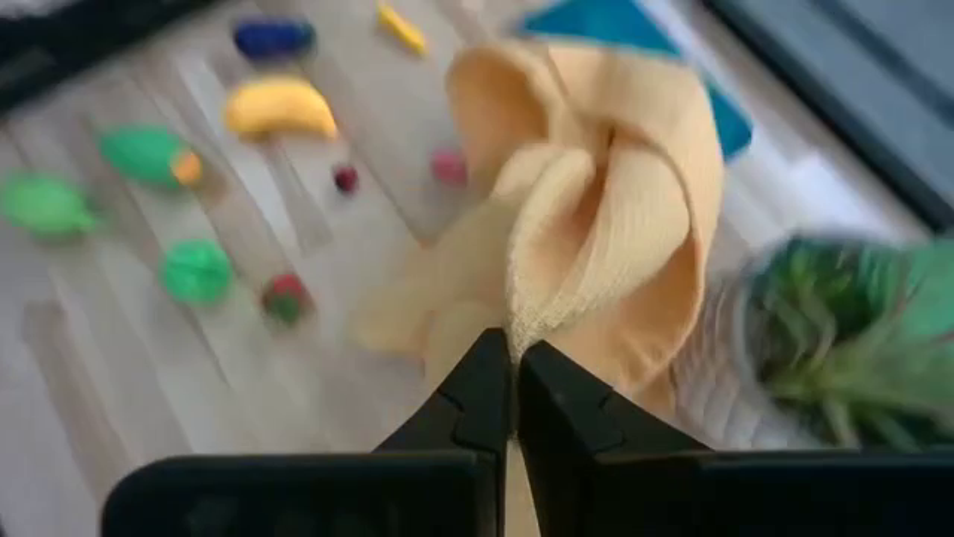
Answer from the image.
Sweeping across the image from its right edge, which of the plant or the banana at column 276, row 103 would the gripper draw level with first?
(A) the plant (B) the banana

(A)

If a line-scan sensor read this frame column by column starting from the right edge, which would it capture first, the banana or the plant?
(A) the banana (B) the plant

(B)

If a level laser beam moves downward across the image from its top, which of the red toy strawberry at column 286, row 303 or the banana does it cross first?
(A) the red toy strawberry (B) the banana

(B)

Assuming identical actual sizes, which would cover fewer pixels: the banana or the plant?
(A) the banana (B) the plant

(A)

